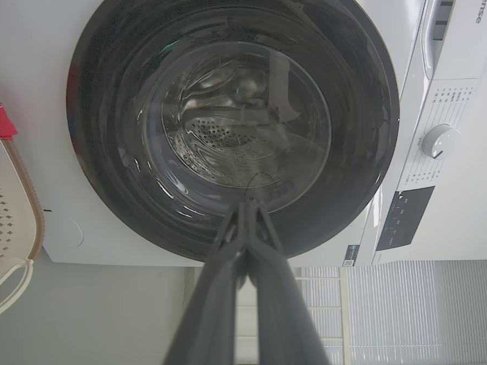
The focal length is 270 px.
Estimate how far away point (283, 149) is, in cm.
48.0
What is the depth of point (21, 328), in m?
0.562
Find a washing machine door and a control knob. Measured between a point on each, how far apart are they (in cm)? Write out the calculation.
Washing machine door: at (102, 137), depth ≈ 39.9 cm
Control knob: at (438, 141), depth ≈ 42.9 cm
Difference in the image plane ≈ 52.8 cm
Depth difference = 42.9 − 39.9 = 3.0 cm
Straight-line distance = √(difference in the image plane² + depth difference²) = √(52.8² + 3.0²) = 52.9 cm
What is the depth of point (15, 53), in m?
0.374
